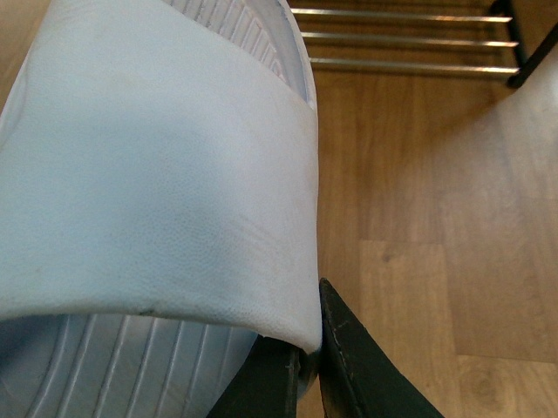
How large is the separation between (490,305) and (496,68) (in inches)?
14.69

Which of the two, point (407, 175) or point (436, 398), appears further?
point (407, 175)

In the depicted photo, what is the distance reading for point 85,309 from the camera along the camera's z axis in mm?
53

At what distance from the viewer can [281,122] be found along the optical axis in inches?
3.35

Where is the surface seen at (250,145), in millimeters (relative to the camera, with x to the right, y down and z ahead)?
(-6, -14, 73)

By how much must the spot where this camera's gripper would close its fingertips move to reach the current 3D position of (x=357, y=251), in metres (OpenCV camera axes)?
(0.089, 0.024, 0.327)

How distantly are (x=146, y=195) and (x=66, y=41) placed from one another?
0.042 meters

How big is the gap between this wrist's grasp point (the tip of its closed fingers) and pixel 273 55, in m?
0.074

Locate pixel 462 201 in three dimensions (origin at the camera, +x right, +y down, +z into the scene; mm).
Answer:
(241, -15, 455)

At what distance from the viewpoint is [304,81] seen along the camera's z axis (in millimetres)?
111

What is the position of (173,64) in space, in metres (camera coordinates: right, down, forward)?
(-0.022, -0.031, 0.073)

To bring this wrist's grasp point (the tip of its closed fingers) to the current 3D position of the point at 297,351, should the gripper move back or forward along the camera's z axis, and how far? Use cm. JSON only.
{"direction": "back", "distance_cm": 3.4}

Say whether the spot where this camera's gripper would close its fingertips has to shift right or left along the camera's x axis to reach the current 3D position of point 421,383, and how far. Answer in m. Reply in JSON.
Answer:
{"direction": "right", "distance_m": 0.143}

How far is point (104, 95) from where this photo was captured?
6.7 centimetres

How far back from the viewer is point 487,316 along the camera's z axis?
39.5cm

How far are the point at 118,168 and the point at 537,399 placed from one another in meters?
0.470

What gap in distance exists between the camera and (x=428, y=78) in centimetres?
54.5

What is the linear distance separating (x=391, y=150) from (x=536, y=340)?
0.937ft

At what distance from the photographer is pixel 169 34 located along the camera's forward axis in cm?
7.7

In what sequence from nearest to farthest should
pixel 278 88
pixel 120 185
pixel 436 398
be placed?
pixel 120 185 < pixel 278 88 < pixel 436 398

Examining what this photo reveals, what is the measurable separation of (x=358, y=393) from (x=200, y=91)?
66 mm

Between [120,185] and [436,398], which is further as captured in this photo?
[436,398]

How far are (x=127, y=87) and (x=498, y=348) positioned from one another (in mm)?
450

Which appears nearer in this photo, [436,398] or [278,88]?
[278,88]

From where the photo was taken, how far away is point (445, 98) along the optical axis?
1.730 feet

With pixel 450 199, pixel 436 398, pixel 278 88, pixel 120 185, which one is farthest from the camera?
pixel 450 199

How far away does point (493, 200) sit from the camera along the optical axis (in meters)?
0.455
